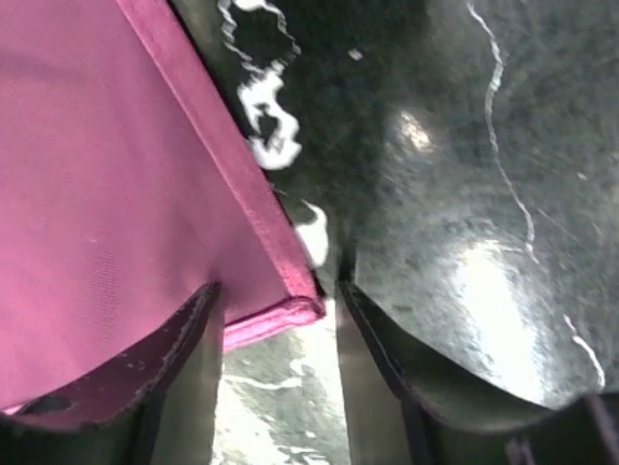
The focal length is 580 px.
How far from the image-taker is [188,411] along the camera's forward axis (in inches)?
3.81

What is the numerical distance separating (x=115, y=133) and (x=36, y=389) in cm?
9.4

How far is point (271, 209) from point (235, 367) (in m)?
0.057

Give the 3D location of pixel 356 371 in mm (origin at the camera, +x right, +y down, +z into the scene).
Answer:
(9, 28, 116)

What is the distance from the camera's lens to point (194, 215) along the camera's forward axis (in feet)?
0.445

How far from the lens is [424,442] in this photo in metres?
0.061

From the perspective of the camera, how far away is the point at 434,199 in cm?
13.5

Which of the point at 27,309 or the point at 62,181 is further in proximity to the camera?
the point at 27,309

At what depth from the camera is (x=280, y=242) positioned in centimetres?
14.1

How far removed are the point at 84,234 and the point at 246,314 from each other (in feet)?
0.152

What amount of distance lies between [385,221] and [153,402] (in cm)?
7.8

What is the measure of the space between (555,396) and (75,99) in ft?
0.519

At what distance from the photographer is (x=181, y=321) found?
0.114 m

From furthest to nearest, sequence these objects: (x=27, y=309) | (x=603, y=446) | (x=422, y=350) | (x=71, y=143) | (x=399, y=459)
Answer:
1. (x=27, y=309)
2. (x=71, y=143)
3. (x=422, y=350)
4. (x=399, y=459)
5. (x=603, y=446)

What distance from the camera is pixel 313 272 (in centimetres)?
14.8

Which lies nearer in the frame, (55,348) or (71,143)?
(71,143)

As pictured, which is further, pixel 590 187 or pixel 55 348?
pixel 55 348

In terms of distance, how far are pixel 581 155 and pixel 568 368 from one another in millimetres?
72

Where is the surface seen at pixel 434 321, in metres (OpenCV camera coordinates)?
(0.034, 0.024, 0.159)

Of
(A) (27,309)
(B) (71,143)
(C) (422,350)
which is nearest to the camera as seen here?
(C) (422,350)

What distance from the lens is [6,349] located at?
162mm

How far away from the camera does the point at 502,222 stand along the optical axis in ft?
0.458

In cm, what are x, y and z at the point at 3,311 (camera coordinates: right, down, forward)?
(-8.4, 2.1, 15.3)
